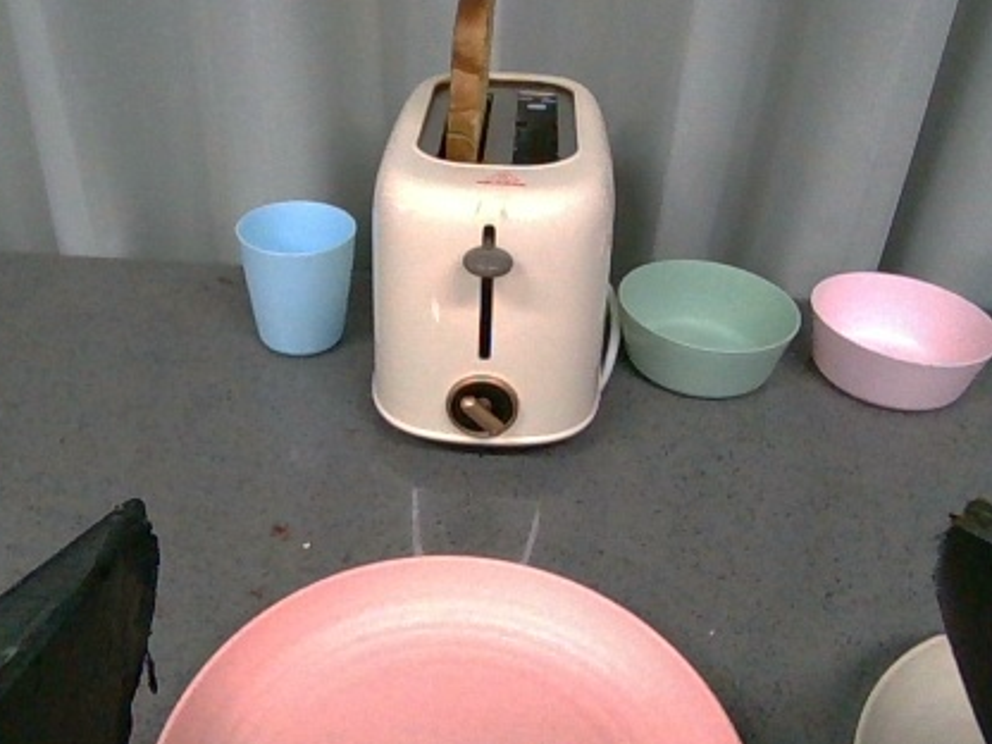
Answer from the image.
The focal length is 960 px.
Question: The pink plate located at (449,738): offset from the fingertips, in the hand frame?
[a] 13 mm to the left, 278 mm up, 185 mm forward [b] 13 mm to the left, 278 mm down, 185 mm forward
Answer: b

